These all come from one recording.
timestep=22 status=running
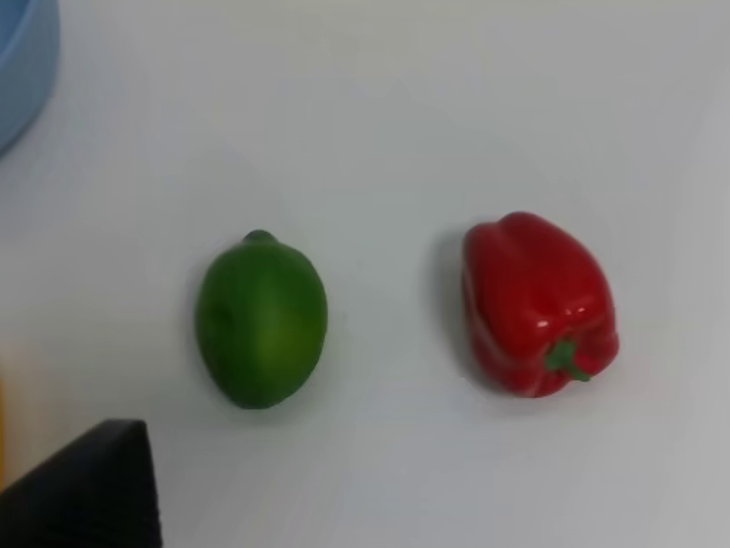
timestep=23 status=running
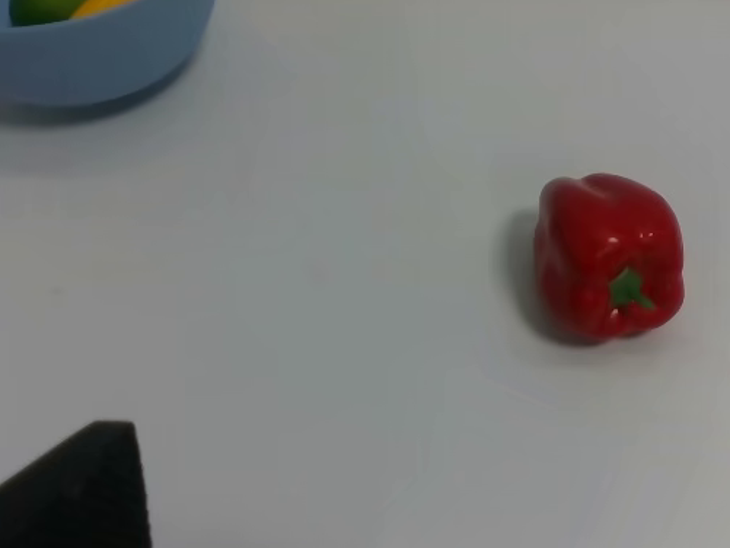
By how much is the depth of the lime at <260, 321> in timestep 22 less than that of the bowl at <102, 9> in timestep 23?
11.1 cm
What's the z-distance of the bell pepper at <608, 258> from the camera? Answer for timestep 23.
42.0 cm
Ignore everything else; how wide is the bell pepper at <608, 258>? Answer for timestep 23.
7.6 cm
